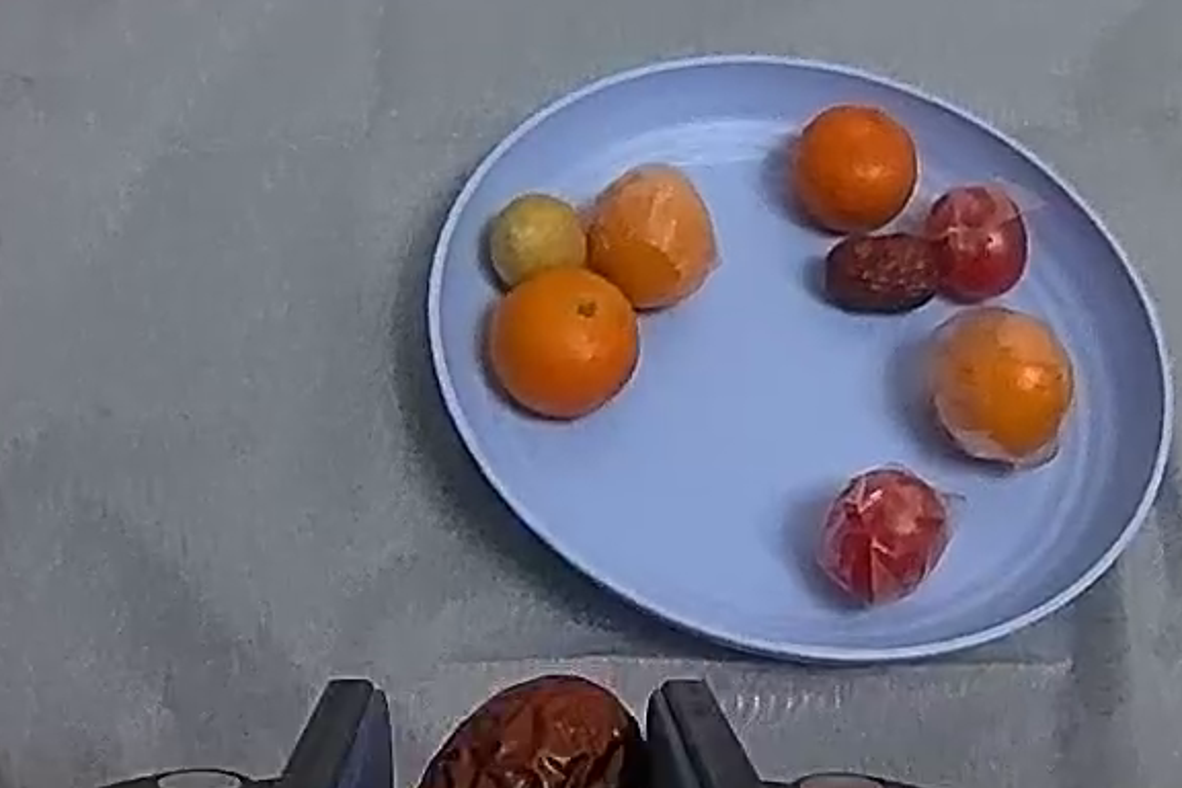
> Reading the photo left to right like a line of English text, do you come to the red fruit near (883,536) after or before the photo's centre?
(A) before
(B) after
(B) after
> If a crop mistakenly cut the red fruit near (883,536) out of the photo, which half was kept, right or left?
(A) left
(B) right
(A) left
